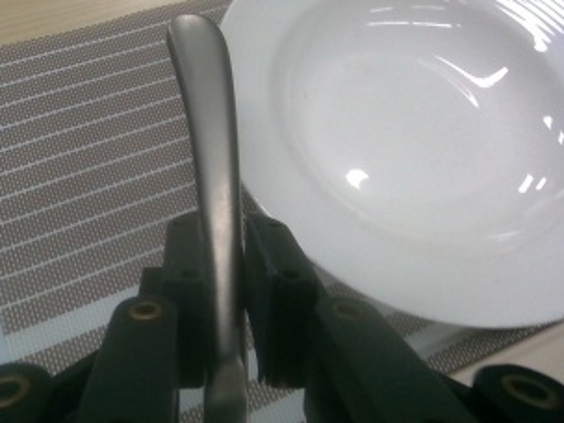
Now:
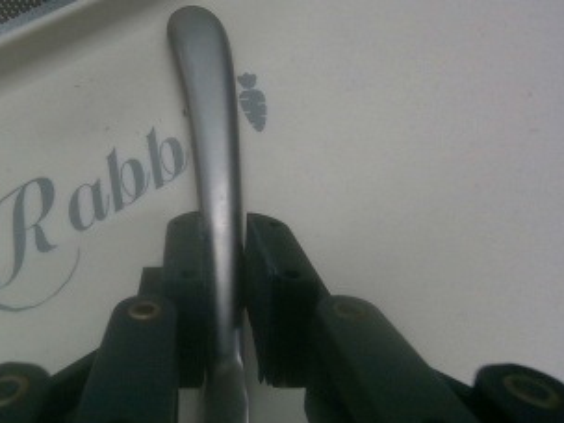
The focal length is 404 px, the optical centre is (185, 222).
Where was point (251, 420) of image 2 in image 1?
moved
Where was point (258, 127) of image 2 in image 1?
out of view
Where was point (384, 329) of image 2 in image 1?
on the gripper
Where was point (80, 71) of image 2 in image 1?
hidden
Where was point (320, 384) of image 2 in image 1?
on the gripper
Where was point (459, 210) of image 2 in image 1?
out of view
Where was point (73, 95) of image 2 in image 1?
hidden
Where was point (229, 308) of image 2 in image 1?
moved
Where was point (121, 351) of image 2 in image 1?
on the gripper
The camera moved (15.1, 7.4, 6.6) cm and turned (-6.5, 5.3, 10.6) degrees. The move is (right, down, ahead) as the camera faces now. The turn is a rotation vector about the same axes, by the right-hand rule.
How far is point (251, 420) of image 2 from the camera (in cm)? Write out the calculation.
Same point in image 1: it moved, so can't triangulate
Depth: about 8.9 cm
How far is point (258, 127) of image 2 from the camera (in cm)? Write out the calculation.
Same point in image 1: out of view, so can't triangulate
Depth: about 12.5 cm
